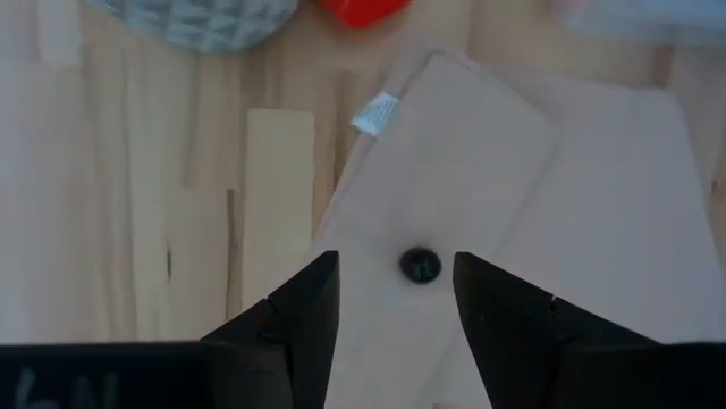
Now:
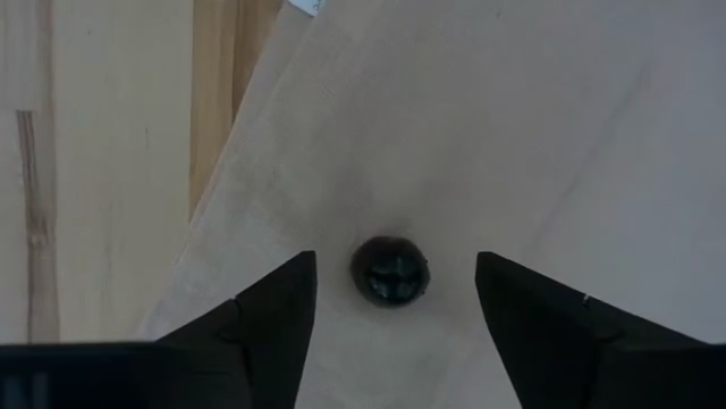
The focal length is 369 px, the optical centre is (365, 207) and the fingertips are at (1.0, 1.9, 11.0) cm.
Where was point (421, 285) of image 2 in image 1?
[440, 273]
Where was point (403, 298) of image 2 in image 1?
[428, 278]
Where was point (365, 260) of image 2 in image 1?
[407, 259]
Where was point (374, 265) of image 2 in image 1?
[412, 262]
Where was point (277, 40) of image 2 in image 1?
[357, 151]
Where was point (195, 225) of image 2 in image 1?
[316, 245]
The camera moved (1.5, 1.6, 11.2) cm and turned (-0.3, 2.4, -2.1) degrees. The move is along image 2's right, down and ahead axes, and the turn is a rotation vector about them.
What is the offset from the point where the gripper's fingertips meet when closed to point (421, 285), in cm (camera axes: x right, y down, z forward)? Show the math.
Match in image 1: (440, 273)
Lens distortion: small
With the camera's turn undone = (440, 273) rotated by (0.3, -2.4, 2.1) degrees = (422, 273)
Disparity in y = 273 − 285 = -12 px
Pixels from centre = 273 − 207 = 66 px
Depth = (focal length × move down − pixels from centre × move ahead) ÷ disparity = (369 × 1.6 − 66 × 11.2) ÷ (-12) = (590.4 − 739.2) ÷ (-12) = -148.8 ÷ (-12) = 12.4 cm
Right of the camera = (x − centre x) × depth ÷ focal length = (421 − 365) × 12.4 ÷ 369 = 1.9 cm
Down from the camera = (y − centre y) × depth ÷ focal length = (285 − 207) × 12.4 ÷ 369 = 2.6 cm
Offset = (right, down, depth) − fingertips = (1.9, 2.6, 12.4) − (1.0, 1.9, 11.0) = (0.9, 0.7, 1.4) cm
If I closed now, would that point be between the fingertips? maybe
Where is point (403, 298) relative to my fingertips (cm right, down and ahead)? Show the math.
Match in image 1: (428, 278)
Lens distortion: small, but there's too little parallax to triangulate reliably
Depth by eye ≈ 12.4 cm
Right of the camera = (x − centre x) × depth ÷ focal length = (403 − 365) × 12.4 ÷ 369 = 1.3 cm
Down from the camera = (y − centre y) × depth ÷ focal length = (298 − 207) × 12.4 ÷ 369 = 3.1 cm
Offset = (right, down, depth) − fingertips = (1.3, 3.1, 12.4) − (1.0, 1.9, 11.0) = (0.3, 1.2, 1.4) cm
If I closed now, would that point be between the fingertips? maybe
